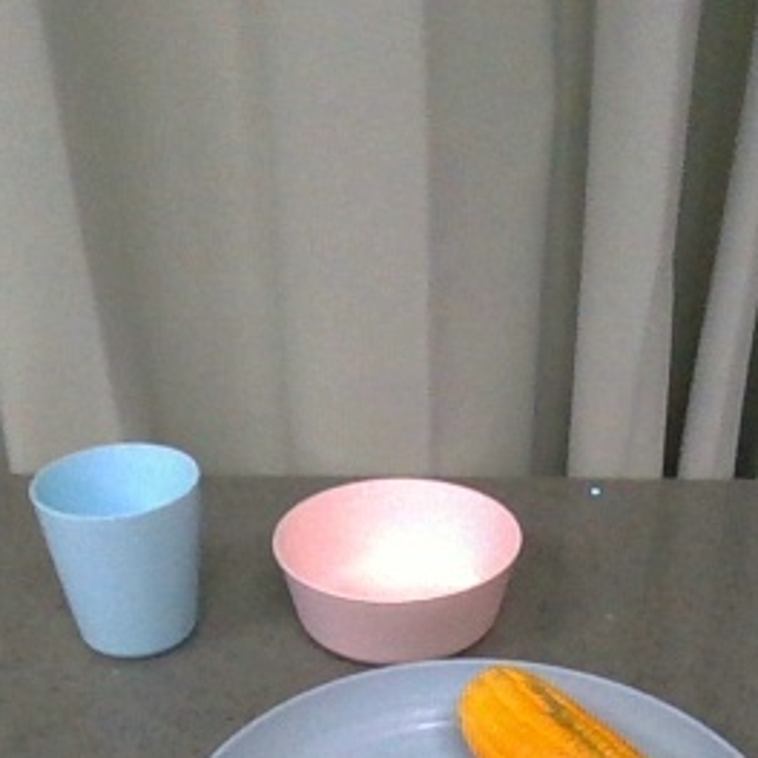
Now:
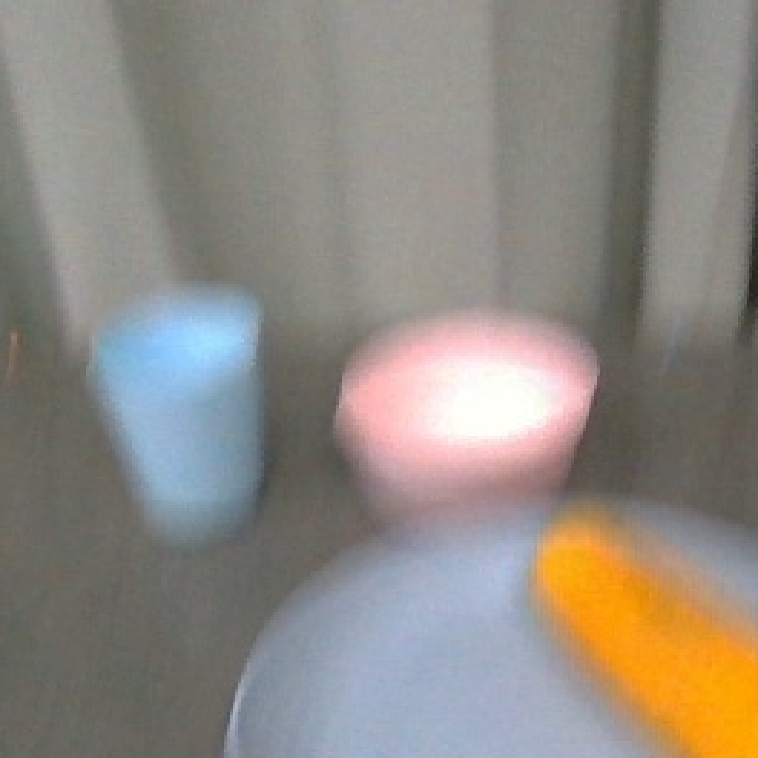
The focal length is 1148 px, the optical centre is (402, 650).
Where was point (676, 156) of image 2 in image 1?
[599, 332]
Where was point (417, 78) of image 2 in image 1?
[359, 251]
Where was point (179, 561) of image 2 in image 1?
[110, 696]
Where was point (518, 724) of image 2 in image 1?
out of view
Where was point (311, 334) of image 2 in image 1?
[249, 481]
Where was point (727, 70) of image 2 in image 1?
[646, 259]
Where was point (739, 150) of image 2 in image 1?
[657, 330]
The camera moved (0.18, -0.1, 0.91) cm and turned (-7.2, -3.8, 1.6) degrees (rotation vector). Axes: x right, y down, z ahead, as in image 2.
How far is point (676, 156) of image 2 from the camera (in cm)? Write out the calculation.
Same point in image 1: (599, 332)
Lens distortion: small
Without the rotation = (599, 332) rotated by (7.2, 3.8, -1.6) degrees = (678, 157)
Disparity in x = 678 - 676 = 2 px, too small to triangulate
Depth by eye ≈ 62.6 cm
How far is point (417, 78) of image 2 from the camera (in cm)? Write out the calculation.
Same point in image 1: (359, 251)
Lens distortion: small
Without the rotation = (359, 251) rotated by (7.2, 3.8, -1.6) degrees = (421, 82)
Disparity in x = 421 - 417 = 4 px, too small to triangulate
Depth by eye ≈ 59.9 cm
